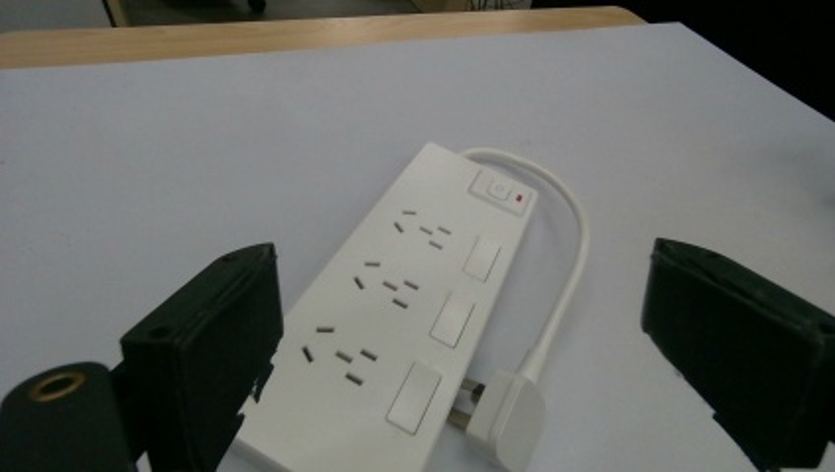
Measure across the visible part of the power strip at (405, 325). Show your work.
True size ≈ 8.5 cm
Edges: (309, 285), (472, 354)
Apparent size = sqrt((472 - 309)^2 + (354 - 285)^2) = 177 px
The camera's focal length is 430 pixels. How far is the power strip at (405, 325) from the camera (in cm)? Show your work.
Depth = focal length * true size / apparent size = 430 * 8.5 / 177 = 20.6 cm
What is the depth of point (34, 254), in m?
0.22
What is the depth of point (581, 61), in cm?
47.8
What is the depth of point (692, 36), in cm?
59.4
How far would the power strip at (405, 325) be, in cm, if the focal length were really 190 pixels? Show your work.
Depth = focal length * true size / apparent size = 190 * 8.5 / 177 = 9.1 cm
